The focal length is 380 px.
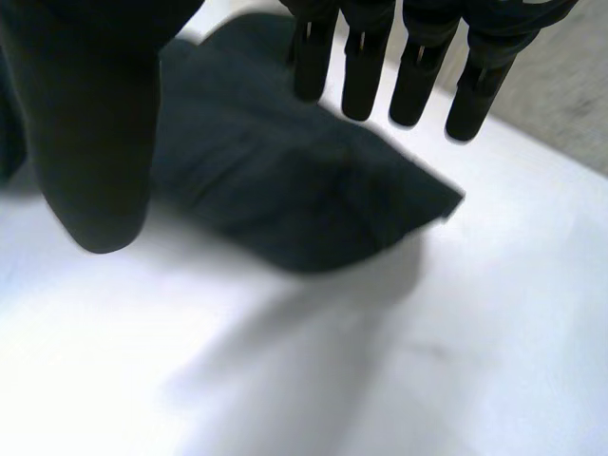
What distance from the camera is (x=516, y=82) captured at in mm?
601

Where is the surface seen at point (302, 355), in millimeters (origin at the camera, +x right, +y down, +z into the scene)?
(1, 83, 238)

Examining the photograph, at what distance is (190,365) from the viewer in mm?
222

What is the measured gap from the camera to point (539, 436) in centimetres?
23.3

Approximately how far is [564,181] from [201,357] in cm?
51.7

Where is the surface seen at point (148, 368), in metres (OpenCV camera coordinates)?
(-0.088, 0.083, 0.217)

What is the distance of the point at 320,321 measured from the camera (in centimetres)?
25.4

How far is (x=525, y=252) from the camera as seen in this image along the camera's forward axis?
358 mm

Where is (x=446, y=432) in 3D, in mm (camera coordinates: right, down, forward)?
(87, 125, 223)

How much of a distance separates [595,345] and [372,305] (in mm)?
185

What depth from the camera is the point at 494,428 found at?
0.756 feet

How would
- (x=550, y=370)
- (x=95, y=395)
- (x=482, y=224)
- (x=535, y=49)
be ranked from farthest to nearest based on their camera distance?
(x=535, y=49), (x=482, y=224), (x=550, y=370), (x=95, y=395)

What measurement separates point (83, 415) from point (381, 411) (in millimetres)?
167

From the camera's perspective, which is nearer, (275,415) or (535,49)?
(275,415)

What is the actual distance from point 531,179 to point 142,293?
477mm

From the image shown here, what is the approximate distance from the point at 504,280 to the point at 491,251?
0.034 meters

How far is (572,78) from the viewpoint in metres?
0.551

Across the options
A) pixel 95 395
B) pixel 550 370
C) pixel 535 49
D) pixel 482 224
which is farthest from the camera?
pixel 535 49

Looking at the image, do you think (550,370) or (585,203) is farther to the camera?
(585,203)

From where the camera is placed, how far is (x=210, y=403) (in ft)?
0.691

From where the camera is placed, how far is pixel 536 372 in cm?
26.3

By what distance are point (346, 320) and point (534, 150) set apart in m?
0.467

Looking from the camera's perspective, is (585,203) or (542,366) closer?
(542,366)
